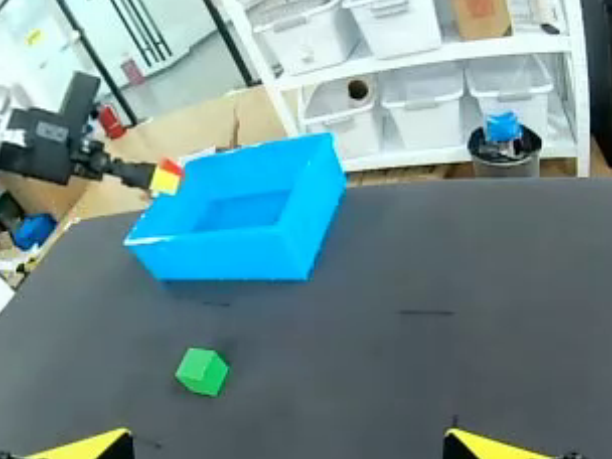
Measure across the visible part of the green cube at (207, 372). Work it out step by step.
True span ≈ 4.5 cm
Opposite edges: (177, 365), (226, 378)
Apparent span = √((226 − 177)² + (378 − 365)²) = 51 px
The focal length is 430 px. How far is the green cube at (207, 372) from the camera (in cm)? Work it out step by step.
Distance from the camera = focal length × true span ÷ apparent span = 430 × 4.5 ÷ 51 = 37.9 cm
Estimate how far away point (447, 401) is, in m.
0.28
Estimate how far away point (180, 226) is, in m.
0.55
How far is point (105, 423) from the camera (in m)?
0.39
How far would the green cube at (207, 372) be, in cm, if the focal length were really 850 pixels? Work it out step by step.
Distance from the camera = focal length × true span ÷ apparent span = 850 × 4.5 ÷ 51 = 75.0 cm
